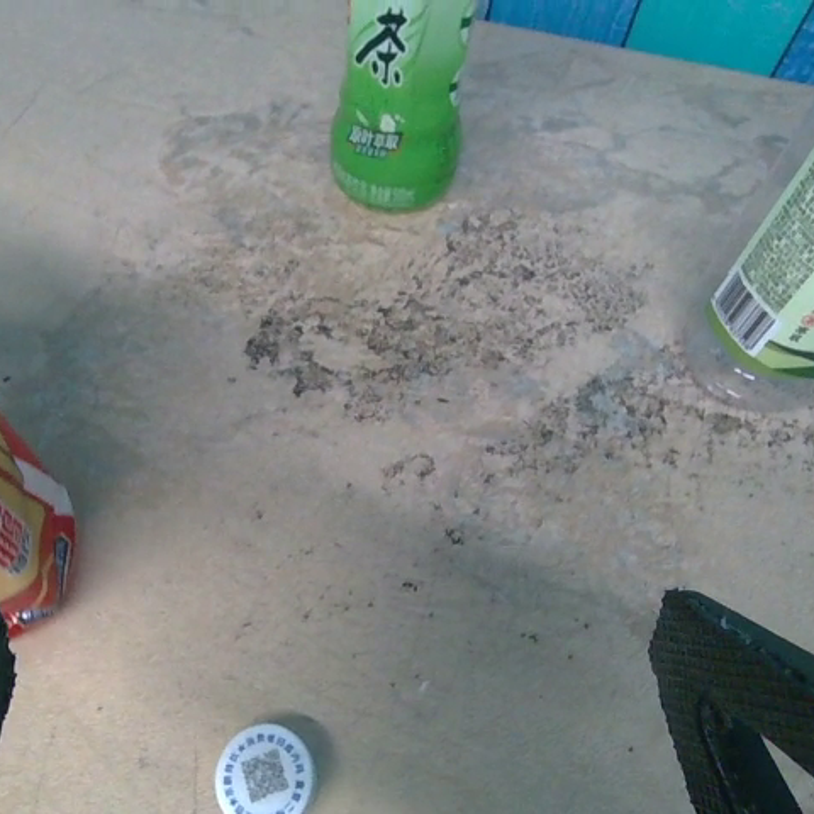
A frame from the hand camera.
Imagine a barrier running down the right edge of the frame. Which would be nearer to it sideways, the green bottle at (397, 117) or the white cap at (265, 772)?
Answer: The green bottle.
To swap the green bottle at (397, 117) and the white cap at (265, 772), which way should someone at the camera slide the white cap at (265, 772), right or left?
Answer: Right.
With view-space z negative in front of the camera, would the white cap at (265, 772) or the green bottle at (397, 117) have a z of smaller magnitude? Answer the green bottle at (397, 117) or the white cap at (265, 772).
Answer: The white cap.
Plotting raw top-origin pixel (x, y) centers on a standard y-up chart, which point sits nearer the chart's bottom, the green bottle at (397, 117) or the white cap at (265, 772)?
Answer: The green bottle.
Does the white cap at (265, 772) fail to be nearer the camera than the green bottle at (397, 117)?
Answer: No.
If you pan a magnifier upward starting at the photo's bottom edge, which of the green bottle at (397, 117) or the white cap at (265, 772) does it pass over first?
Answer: The white cap.
